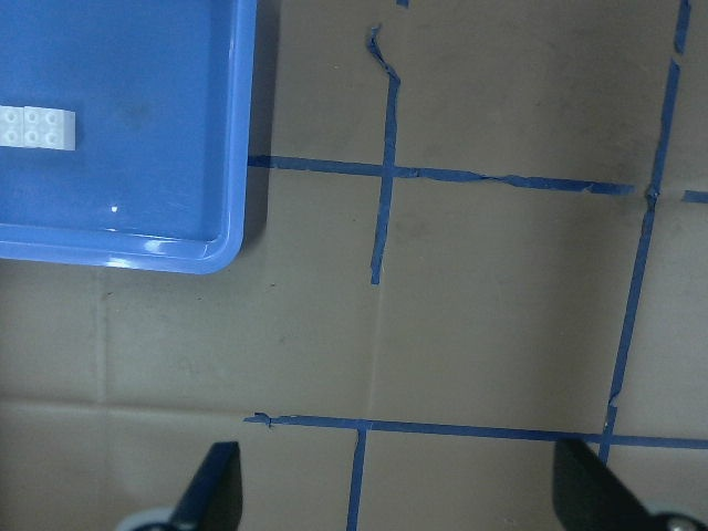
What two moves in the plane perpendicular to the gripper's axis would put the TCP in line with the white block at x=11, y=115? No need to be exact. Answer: Left by 0.29 metres and up by 0.15 metres
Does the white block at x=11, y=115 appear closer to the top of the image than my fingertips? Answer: Yes
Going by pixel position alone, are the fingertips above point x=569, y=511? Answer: Yes
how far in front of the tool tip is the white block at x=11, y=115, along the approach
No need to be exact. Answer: Approx. 0.27 metres
